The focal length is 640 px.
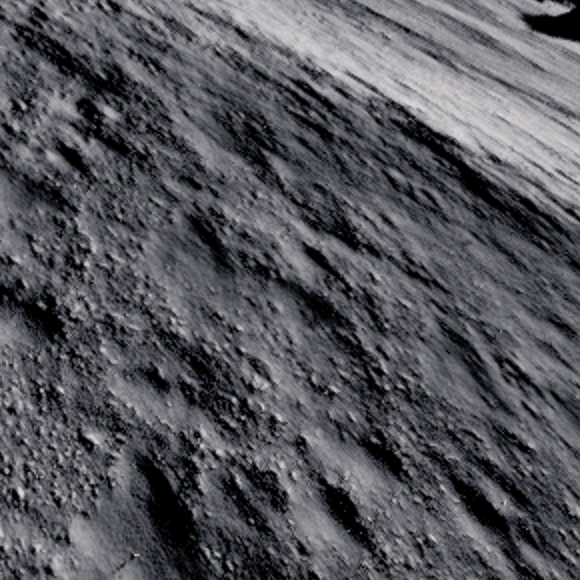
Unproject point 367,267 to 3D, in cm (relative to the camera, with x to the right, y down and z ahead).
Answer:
(115, -45, 1085)

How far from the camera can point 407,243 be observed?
40.0 feet

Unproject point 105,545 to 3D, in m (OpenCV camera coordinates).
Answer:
(-1.58, 2.07, 5.56)

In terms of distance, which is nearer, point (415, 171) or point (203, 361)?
point (203, 361)

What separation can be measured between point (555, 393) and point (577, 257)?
217 inches

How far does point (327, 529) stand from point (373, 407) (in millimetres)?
1951

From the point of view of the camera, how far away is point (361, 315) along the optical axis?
9.72 meters

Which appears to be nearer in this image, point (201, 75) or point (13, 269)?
point (13, 269)

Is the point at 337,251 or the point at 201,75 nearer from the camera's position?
the point at 337,251

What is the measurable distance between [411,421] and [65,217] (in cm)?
501

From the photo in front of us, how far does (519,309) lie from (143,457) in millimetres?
8017

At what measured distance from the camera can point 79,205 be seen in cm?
826

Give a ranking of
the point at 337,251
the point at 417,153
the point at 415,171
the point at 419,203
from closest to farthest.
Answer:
the point at 337,251 < the point at 419,203 < the point at 415,171 < the point at 417,153

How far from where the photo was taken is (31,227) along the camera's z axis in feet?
24.6

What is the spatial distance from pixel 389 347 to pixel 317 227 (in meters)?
2.53

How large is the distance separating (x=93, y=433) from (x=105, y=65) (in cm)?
850

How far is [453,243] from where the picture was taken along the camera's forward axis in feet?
42.8

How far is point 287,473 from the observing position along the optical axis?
23.3 feet

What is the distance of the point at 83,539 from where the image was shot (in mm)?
5476

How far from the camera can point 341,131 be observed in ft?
49.3

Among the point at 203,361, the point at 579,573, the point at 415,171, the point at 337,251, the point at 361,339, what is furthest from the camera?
the point at 415,171

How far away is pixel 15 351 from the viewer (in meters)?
6.24

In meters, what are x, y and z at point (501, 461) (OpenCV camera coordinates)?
(2.44, 1.97, 9.04)
